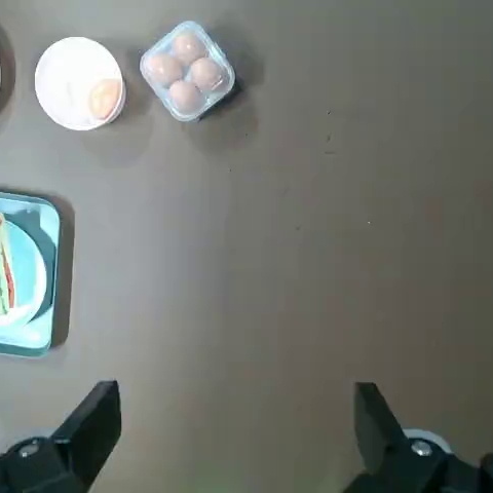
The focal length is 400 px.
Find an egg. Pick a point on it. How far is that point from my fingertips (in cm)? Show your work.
Where the fingertips would meet: at (240, 387), depth ≈ 15.6 cm
Egg: at (189, 48), depth ≈ 50.2 cm
Ahead = object depth - fingertip depth = 50.2 - 15.6 = 34.6 cm
Right of the fingertips ≈ -8.4 cm
Down from the fingertips ≈ -30.8 cm
Straight-line distance = sqrt(ahead^2 + right^2 + down^2) = sqrt(34.6^2 + (-8.4)^2 + (-30.8)^2) = 47.1 cm
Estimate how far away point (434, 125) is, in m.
0.57
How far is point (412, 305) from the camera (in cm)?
60.8
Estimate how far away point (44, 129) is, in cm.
58.0
